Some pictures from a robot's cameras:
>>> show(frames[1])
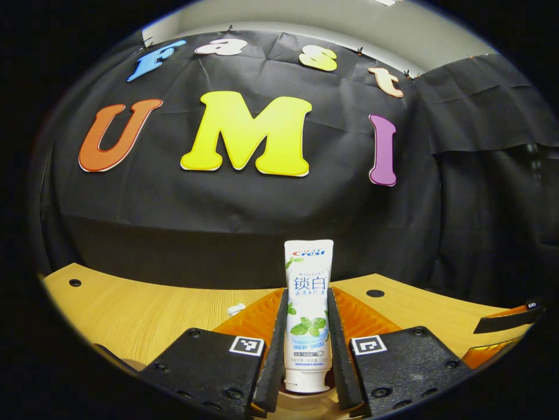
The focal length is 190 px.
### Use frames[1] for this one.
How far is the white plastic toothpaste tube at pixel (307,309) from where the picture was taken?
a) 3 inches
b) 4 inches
b) 4 inches

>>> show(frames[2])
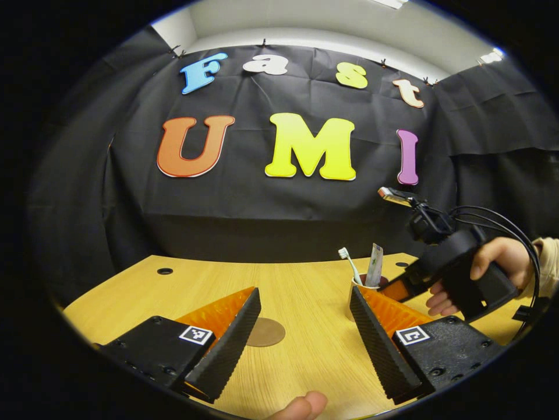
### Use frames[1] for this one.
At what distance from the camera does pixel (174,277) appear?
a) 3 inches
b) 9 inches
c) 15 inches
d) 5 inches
c) 15 inches

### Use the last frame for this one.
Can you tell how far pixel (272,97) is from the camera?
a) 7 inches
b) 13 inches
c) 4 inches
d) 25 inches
d) 25 inches

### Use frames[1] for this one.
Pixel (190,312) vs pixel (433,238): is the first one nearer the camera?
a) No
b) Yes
b) Yes

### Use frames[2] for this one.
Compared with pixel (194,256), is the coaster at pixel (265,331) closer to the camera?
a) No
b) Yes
b) Yes

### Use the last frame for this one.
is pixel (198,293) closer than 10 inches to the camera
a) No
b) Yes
a) No

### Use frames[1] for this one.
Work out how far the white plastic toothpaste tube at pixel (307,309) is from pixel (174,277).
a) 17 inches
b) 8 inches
a) 17 inches

